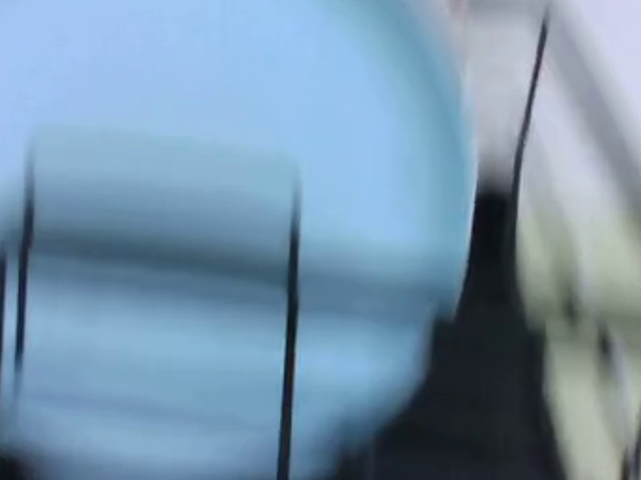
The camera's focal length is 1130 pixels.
light blue plate position in the image = <157, 187>
sensor-to-spot at pixel <36, 75> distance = 321 mm
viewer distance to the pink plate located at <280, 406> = not in the image
